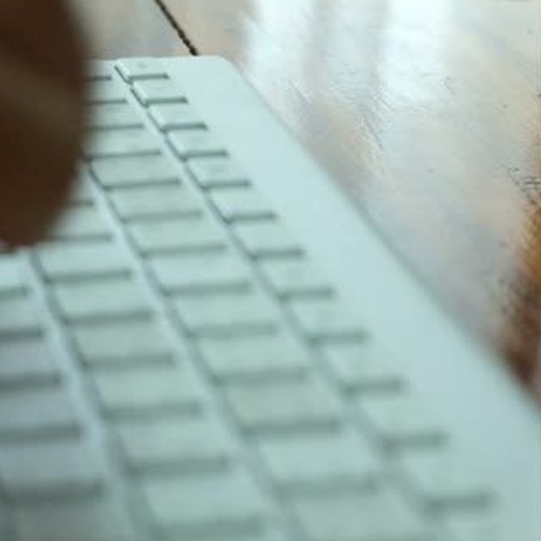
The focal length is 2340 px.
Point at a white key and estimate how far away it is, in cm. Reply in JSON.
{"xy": [204, 503], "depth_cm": 30.4}
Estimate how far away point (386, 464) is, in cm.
31.5
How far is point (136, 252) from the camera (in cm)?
37.2
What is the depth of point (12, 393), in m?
0.327
